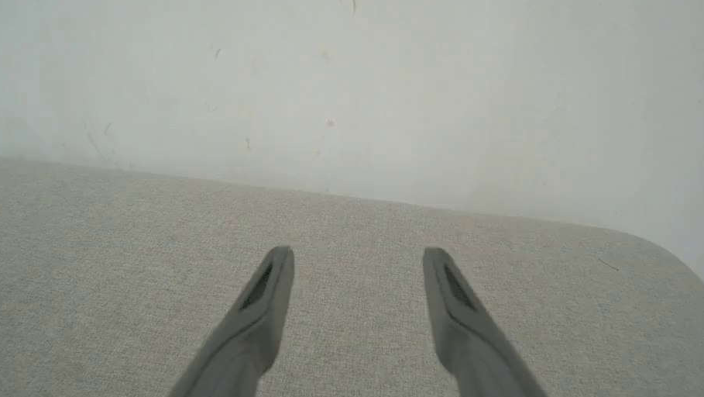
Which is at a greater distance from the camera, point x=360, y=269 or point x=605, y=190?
Point x=605, y=190.
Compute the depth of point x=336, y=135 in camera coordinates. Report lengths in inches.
Around 22.2in.
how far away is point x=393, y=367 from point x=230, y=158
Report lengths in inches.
Around 18.0in.
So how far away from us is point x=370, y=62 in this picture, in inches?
Around 20.2in.
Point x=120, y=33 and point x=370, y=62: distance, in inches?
Around 13.6in.
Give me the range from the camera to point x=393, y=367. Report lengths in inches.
Around 9.7in.
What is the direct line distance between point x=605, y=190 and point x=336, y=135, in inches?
Around 15.4in.
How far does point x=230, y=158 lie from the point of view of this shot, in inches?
Around 24.0in.
